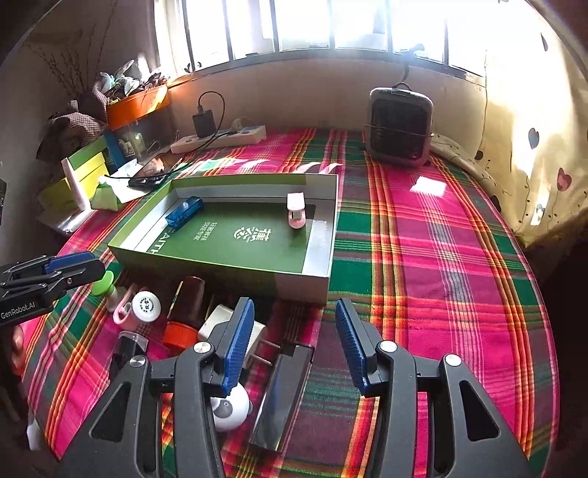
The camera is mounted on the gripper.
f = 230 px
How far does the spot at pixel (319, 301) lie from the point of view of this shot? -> approx. 17.2 cm
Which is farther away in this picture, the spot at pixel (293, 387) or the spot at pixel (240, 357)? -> the spot at pixel (293, 387)
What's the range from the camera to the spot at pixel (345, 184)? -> approx. 30.6 cm
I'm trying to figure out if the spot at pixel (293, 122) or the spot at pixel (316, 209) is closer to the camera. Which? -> the spot at pixel (316, 209)
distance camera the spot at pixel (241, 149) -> approx. 44.6 cm
